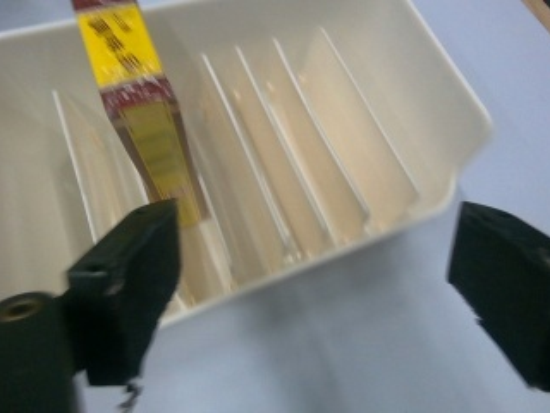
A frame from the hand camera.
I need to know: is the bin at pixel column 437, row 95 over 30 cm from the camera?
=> No
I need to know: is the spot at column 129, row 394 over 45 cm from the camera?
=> No
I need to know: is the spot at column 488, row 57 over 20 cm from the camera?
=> Yes
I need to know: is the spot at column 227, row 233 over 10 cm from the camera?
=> Yes
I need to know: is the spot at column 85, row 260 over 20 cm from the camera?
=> No
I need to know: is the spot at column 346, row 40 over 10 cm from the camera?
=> Yes
